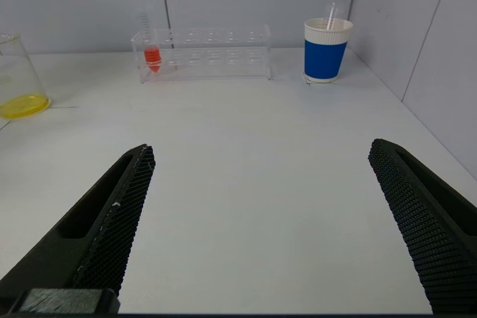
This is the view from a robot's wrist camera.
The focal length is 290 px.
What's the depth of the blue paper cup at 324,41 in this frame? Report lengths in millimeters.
I'd estimate 450 mm.
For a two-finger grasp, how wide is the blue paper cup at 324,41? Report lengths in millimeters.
Best guess: 63 mm.
